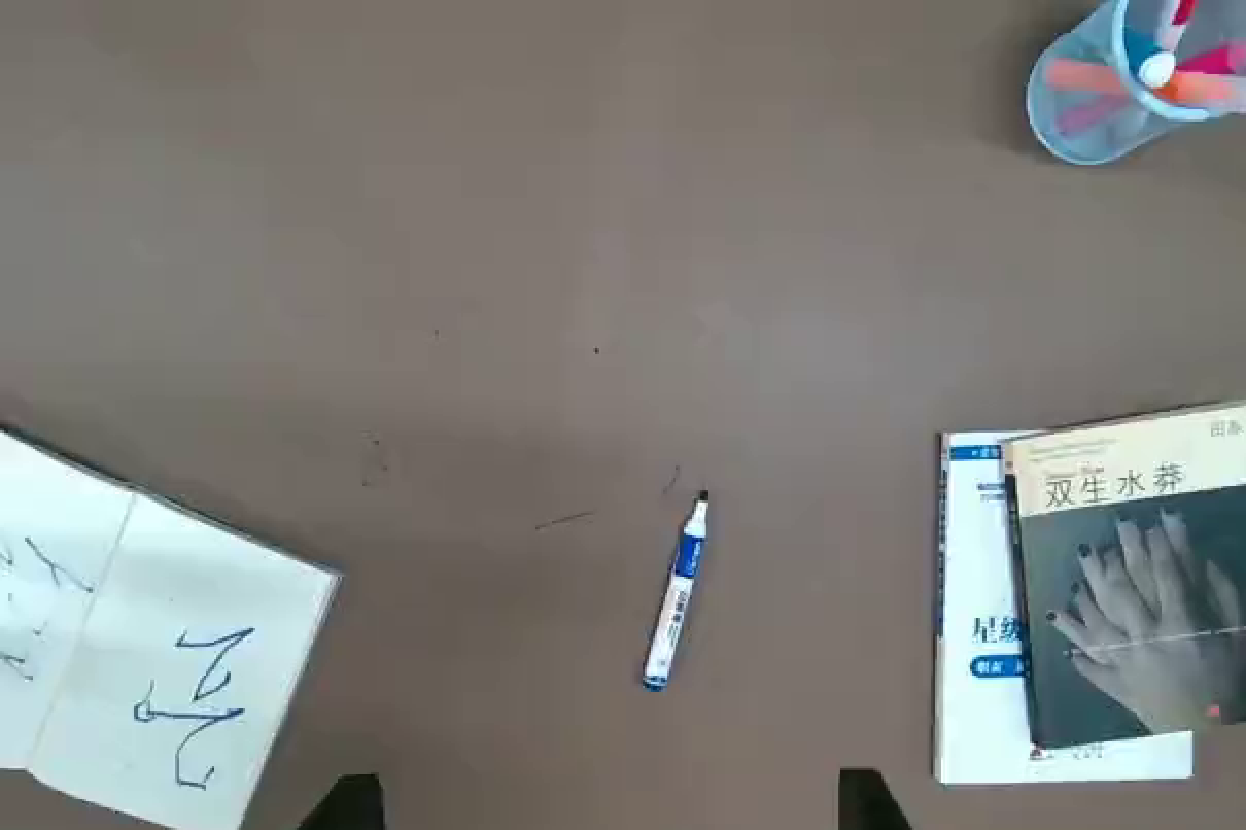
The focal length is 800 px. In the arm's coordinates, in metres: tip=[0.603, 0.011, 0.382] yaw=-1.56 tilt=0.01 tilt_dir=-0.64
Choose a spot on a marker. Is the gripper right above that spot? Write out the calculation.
Marker: pixel (670, 623)
Where the gripper would land: (648, 518)
Offset right in the picture: about 0.014 m
Offset up in the picture: about -0.068 m
Picture right, in the arm's axes = (cos(yaw), sin(yaw)) = (cos(-1.56), sin(-1.56)) = (0.011, -1.000)
Picture up, in the arm's axes = (-sin(yaw), cos(yaw)) = (1.000, 0.011)
Move = offset right * picture right + offset up * picture up = 0.014 * (0.011, -1.000) + (-0.068) * (1.000, 0.011) = (-0.068, -0.015) m
Goal = tip + move = (0.603, 0.011) + (-0.068, -0.015) = (0.535, -0.004) m
Length of the move = sqrt((-0.068)^2 + (-0.015)^2) = 0.070 m
Lined up (within 0.02 m)? 0.070 >= 0.02, so no
